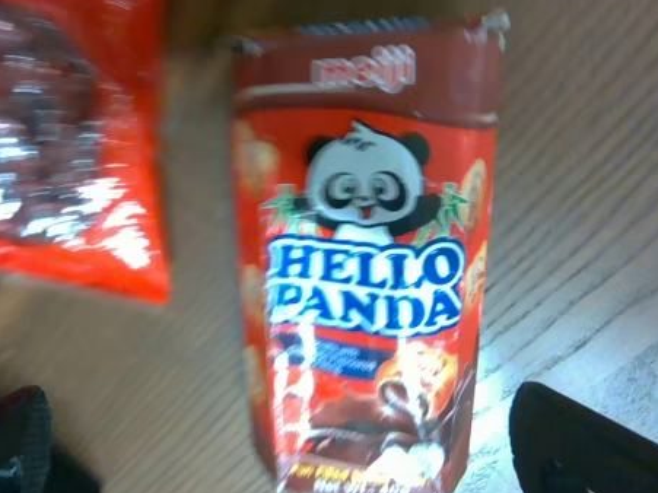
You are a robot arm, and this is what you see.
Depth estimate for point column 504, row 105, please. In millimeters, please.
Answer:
160 mm
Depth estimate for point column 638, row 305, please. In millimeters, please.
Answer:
179 mm
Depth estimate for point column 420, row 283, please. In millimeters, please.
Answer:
131 mm
